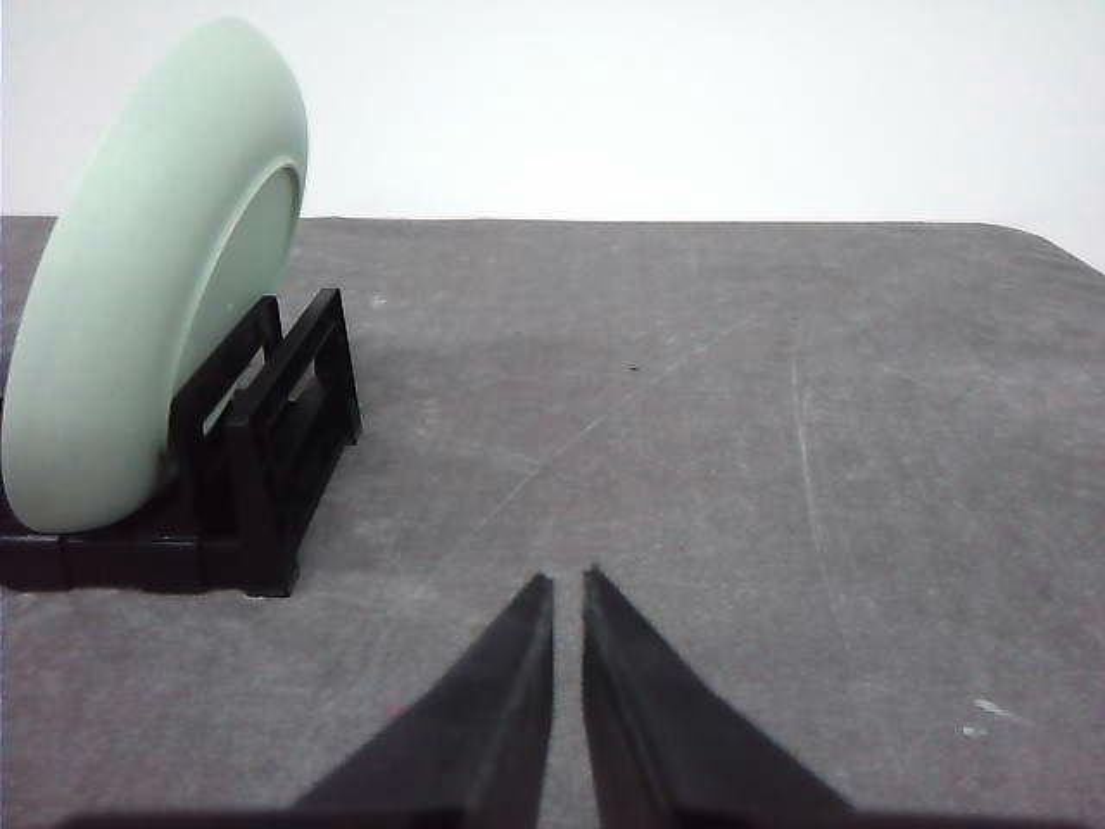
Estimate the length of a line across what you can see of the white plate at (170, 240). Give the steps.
Actual size ≈ 17.2 cm
Edge pixels: (19, 516), (277, 55)
Size in the image = √((277 - 19)² + (516 - 55)²) = 528 px
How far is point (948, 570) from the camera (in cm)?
31.1
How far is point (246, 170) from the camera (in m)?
0.249
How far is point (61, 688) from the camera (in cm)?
25.7
